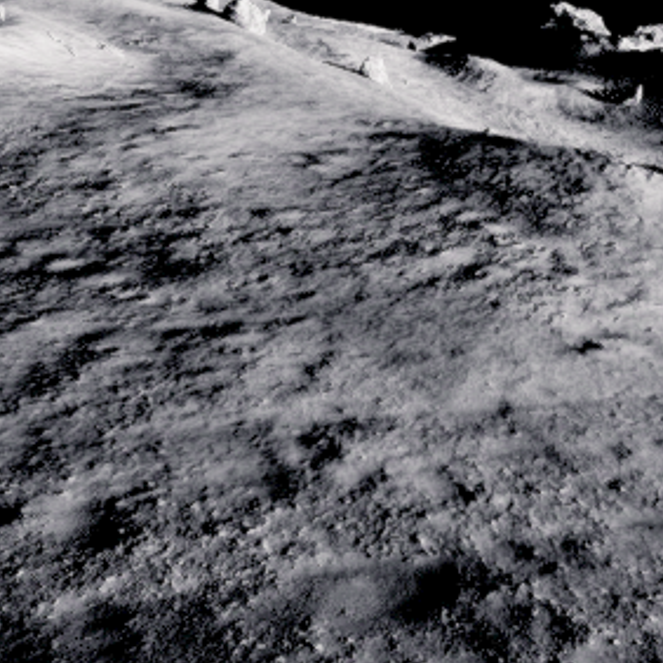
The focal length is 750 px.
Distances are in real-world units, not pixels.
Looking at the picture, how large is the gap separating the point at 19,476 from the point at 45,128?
25579 millimetres

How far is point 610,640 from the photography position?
5717mm

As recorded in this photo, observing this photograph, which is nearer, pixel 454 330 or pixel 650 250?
pixel 454 330

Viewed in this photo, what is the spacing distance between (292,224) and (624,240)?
10.4 meters

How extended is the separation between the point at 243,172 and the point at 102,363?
17.5 m

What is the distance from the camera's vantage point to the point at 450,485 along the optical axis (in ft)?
28.8

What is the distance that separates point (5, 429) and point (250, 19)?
73.7m

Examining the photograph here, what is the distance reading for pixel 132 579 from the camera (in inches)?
238

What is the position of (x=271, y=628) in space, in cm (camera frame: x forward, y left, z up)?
(541, 46, -226)

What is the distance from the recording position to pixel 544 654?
5.42 meters

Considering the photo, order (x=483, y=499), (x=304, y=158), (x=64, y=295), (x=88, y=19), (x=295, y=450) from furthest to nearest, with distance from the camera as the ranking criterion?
(x=88, y=19) → (x=304, y=158) → (x=64, y=295) → (x=295, y=450) → (x=483, y=499)

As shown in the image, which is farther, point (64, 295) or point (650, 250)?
point (650, 250)

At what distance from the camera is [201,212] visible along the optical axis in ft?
75.7

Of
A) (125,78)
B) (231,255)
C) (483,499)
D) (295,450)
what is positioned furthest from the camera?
(125,78)

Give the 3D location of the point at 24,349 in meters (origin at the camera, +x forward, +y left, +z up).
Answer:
(11.82, 4.75, -0.33)

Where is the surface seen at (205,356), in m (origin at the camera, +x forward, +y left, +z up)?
(12.53, 2.07, -0.47)

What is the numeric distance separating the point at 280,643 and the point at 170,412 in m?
5.31

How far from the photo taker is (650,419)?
40.0ft

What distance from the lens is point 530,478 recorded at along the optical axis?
30.6ft

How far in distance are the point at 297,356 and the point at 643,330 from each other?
860 centimetres

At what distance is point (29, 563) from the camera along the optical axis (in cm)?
611

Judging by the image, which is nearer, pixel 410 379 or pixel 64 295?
pixel 410 379

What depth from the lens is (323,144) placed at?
110ft
